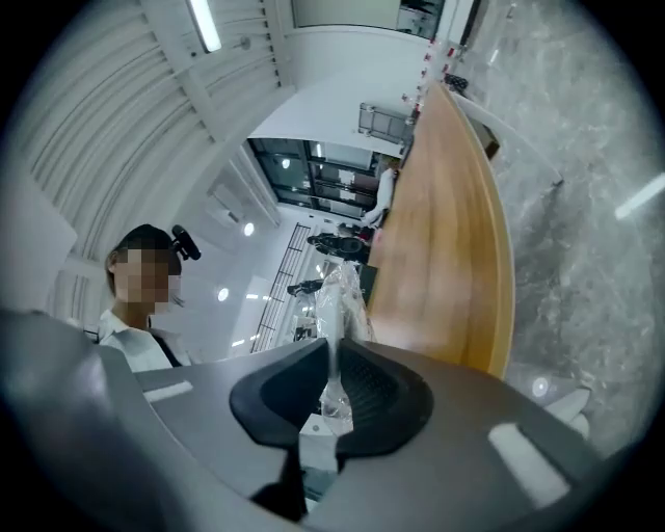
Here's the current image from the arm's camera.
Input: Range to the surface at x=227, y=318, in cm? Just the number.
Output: 572.2
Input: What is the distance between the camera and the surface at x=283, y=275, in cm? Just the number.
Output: 672.1
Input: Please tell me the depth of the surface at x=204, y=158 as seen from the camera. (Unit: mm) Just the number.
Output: 1293
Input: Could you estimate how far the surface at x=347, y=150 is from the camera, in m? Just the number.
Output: 3.469
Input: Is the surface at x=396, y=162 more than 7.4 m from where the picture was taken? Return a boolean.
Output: false
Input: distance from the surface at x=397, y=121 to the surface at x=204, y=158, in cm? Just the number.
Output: 301.3
